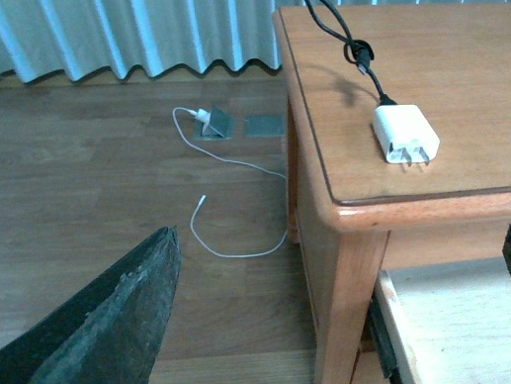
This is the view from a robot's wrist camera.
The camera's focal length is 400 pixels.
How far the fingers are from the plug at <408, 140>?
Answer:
Roughly 207 millimetres.
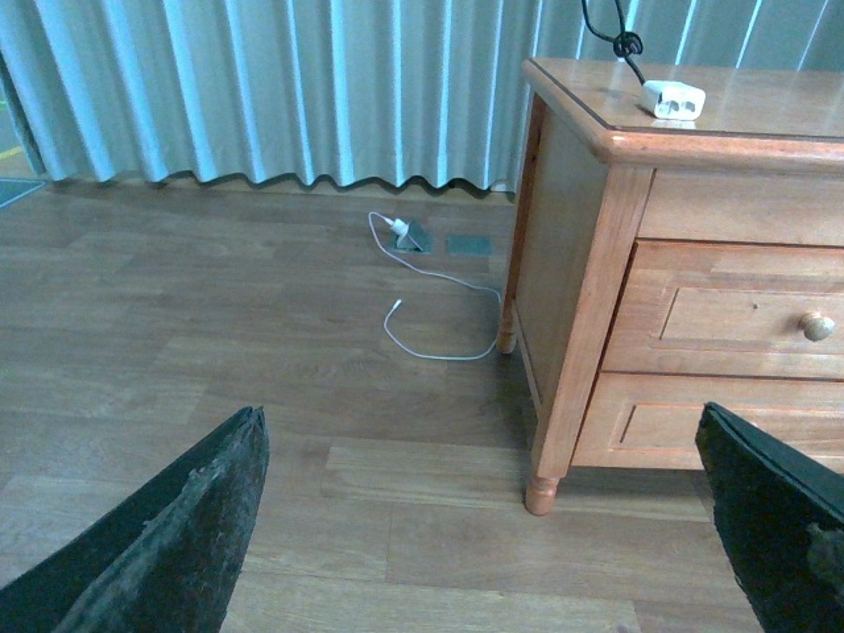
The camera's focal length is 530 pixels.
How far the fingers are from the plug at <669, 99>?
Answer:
Roughly 429 millimetres.
